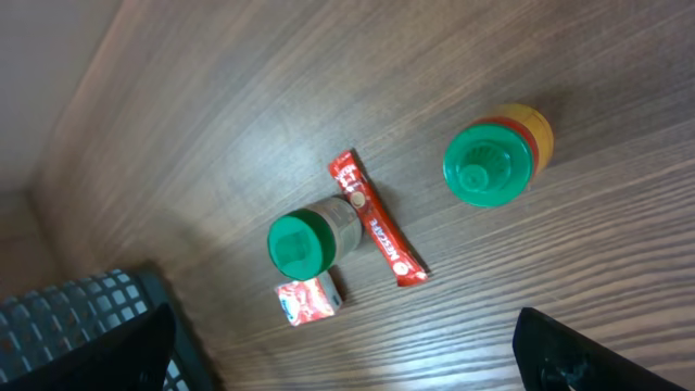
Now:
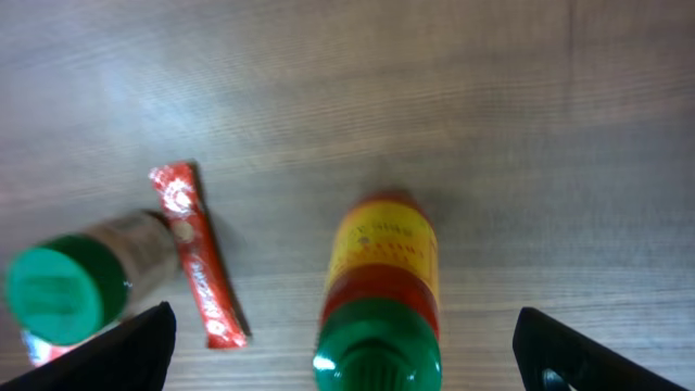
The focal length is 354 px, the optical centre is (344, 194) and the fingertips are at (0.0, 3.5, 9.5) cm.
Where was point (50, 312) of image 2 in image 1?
[294, 259]
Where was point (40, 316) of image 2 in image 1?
[290, 264]
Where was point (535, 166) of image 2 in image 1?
[636, 27]
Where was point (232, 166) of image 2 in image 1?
[378, 141]
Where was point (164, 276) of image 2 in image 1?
[353, 241]
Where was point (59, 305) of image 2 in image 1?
[298, 253]
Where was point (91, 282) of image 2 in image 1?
[312, 232]
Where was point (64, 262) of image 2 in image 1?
[295, 222]
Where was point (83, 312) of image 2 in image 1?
[311, 254]
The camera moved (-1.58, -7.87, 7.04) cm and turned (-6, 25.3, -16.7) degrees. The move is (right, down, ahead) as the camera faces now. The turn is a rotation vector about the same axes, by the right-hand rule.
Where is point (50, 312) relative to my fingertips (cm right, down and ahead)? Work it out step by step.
In image 1: (294, 259)
Lens distortion: small
With the camera's turn undone = (294, 259) rotated by (6, -25.3, 16.7) degrees = (100, 184)
Disparity in y = 184 - 312 = -128 px
Pixels from centre = 184 - 194 = -10 px
Depth = (focal length × move down - pixels from centre × move ahead) / disparity = (354 × (-7.87) - (-10) × 7.04) / (-128) = (-2785.98 - (-70.4)) / (-128) = -2715.58 / (-128) = 21.2 cm
Right of the camera ≈ -17.9 cm
Down from the camera ≈ 7.2 cm
From the fingertips = (right, down, depth) - fingertips = (-17.9, 7.2, 21.2) - (0.0, 3.5, 9.5) = (-17.9, 3.7, 11.7) cm
Between the fingers? no
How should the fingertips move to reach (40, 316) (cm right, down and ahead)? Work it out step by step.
In image 1: (290, 264)
Lens distortion: small
With the camera's turn undone = (290, 264) rotated by (6, -25.3, 16.7) degrees = (93, 189)
Disparity in y = 189 - 316 = -127 px
Pixels from centre = 189 - 194 = -5 px
Depth = (focal length × move down - pixels from centre × move ahead) / disparity = (354 × (-7.87) - (-5) × 7.04) / (-127) = (-2785.98 - (-35.2)) / (-127) = -2750.78 / (-127) = 21.7 cm
Right of the camera ≈ -18.9 cm
Down from the camera ≈ 7.6 cm
From the fingertips = (right, down, depth) - fingertips = (-18.9, 7.6, 21.7) - (0.0, 3.5, 9.5) = (-18.9, 4.1, 12.2) cm
Between the fingers? no
